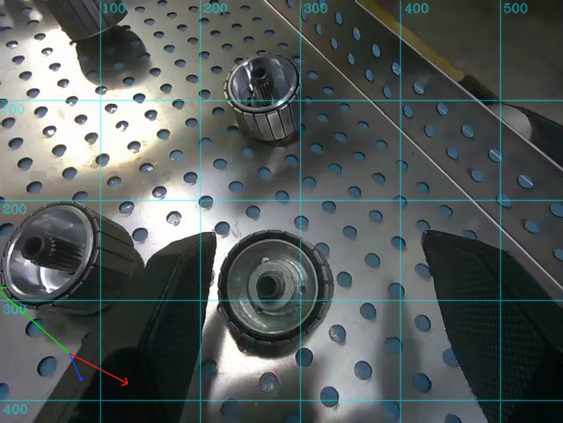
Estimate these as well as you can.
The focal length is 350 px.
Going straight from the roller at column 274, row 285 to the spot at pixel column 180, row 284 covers 39 mm.
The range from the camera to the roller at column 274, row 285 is 107 mm.
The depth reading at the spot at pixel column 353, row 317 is 126 mm.
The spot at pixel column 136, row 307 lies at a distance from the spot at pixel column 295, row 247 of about 58 mm.
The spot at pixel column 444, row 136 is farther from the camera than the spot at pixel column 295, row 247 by 41 mm.
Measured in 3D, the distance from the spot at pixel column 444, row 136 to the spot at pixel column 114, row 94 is 164 mm.
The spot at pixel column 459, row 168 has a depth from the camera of 153 mm.
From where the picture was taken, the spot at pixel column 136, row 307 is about 66 mm away.
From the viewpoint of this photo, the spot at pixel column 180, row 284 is 74 mm away.
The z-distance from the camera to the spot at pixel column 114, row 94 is 175 mm.
